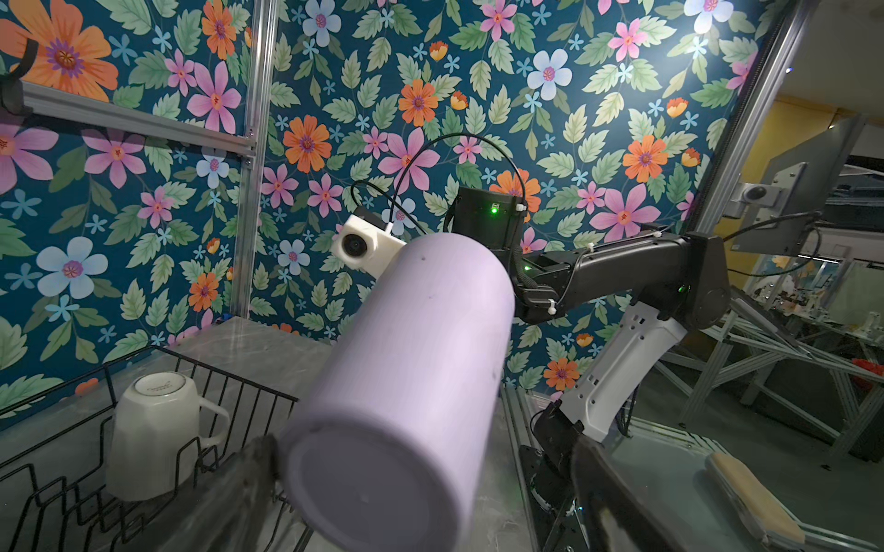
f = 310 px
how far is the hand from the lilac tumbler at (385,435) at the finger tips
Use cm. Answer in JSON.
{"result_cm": 2.1}
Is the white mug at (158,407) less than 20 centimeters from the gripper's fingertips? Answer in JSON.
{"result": false}
